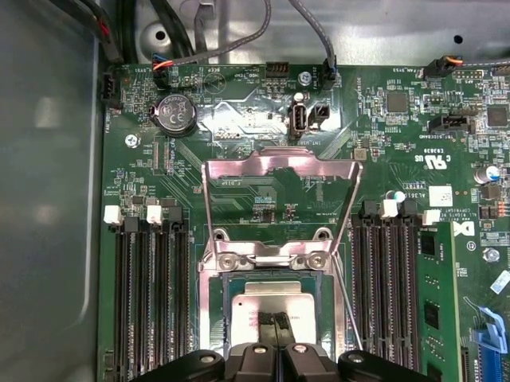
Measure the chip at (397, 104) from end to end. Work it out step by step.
Physical size: about 1.1 cm
Opposite edges: (397, 92), (397, 112)
Size in the image = 112 - 92 = 20 px
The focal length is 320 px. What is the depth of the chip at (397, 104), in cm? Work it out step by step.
Distance = focal length * physical size / size in the image = 320 * 1.1 / 20 = 17.6 cm
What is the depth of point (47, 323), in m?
0.127
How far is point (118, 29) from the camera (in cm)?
18.6
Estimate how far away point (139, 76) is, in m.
0.173
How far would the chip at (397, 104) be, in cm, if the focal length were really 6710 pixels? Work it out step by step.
Distance = focal length * physical size / size in the image = 6710 * 1.1 / 20 = 369.1 cm
